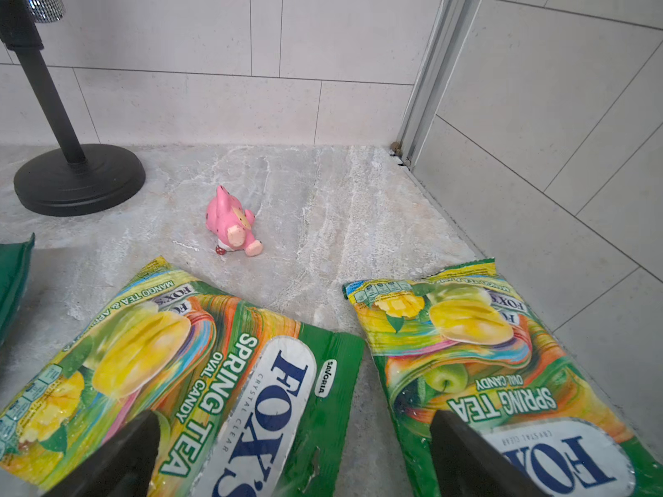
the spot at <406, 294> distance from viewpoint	21 cm
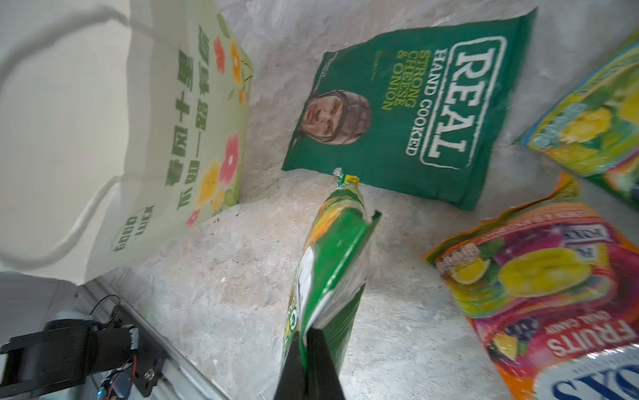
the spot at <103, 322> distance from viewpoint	49 cm
